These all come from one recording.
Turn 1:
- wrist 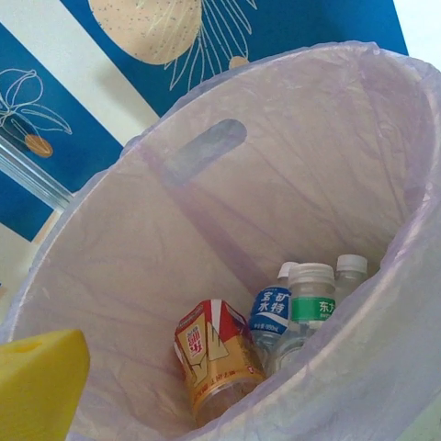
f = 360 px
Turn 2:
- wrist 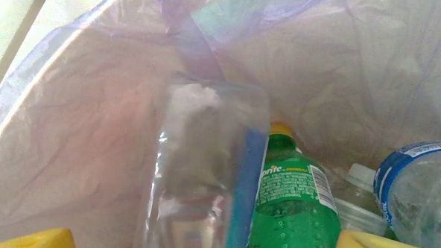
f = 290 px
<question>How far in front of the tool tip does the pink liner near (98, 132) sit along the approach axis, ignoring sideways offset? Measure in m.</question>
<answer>Approximately 0.059 metres.</answer>
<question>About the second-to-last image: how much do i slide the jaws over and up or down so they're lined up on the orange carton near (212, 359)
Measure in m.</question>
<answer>Left: 0.038 metres and down: 0.136 metres.</answer>
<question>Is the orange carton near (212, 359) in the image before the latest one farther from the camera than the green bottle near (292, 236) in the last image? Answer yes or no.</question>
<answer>Yes.</answer>
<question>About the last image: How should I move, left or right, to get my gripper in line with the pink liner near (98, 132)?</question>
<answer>Left.</answer>
